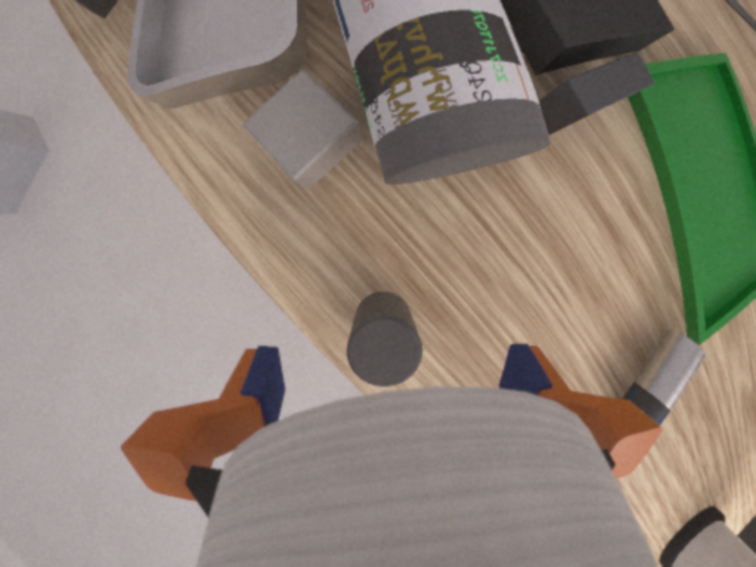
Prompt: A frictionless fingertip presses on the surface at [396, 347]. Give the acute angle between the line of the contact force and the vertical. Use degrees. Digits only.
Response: 0

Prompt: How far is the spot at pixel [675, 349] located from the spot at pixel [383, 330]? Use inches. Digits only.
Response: 7.1

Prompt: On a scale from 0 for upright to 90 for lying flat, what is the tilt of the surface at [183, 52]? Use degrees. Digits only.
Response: 90

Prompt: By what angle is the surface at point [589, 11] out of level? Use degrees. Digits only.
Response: 0

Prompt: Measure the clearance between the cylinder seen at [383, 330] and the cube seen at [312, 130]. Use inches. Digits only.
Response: 2.4

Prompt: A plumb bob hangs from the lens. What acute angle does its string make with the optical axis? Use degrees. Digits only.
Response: 9

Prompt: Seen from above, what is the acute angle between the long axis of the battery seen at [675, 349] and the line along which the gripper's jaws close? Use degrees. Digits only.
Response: 56

